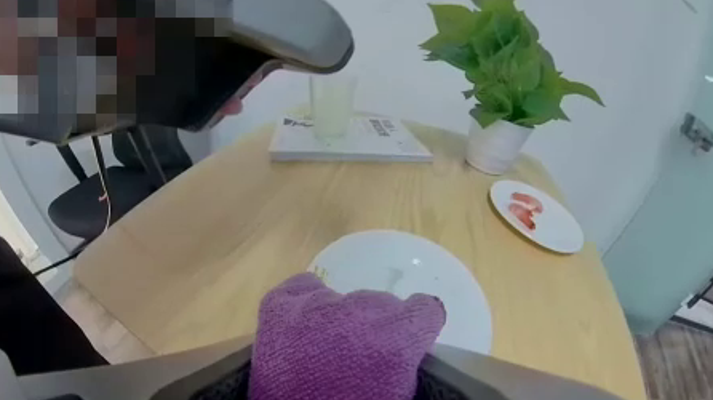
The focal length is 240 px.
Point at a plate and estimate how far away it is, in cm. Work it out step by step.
Location: (406, 282)
Edges: (336, 242), (491, 319)
Size in the image = sqrt((491 - 336)**2 + (319 - 242)**2) = 173 px
True size ~ 15.1 cm
Depth = focal length * true size / size in the image = 240 * 15.1 / 173 = 20.9 cm
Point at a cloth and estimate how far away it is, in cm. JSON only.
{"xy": [331, 388], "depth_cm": 6.4}
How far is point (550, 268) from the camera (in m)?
0.22
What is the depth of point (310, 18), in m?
0.08
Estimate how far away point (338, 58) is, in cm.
9.5
